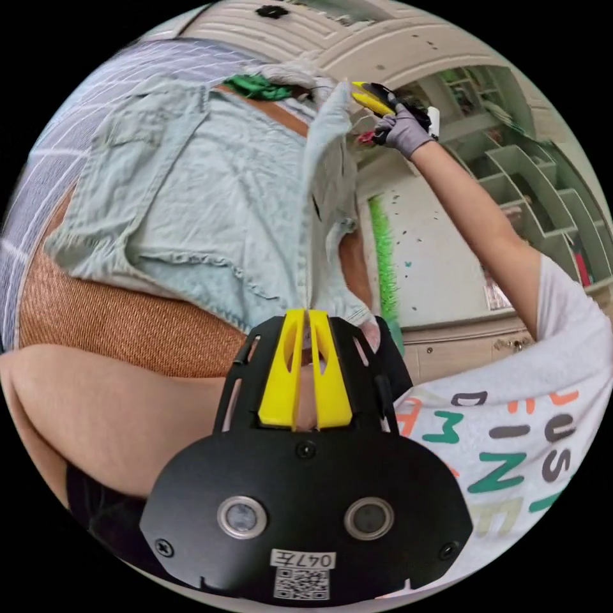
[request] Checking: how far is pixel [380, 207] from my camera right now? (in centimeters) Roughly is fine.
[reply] Pixel [380, 207] sits 193 cm from the camera.
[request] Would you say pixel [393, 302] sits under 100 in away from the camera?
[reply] Yes.
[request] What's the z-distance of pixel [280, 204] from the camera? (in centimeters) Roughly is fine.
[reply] In this image, the depth of pixel [280, 204] is roughly 40 cm.
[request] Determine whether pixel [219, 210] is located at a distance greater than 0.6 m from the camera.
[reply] No.
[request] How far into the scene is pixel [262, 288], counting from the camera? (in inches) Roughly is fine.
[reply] In camera coordinates, pixel [262, 288] has a depth of 12 in.
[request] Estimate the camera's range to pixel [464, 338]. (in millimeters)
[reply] Pixel [464, 338] lies at roughly 1132 mm from the camera.
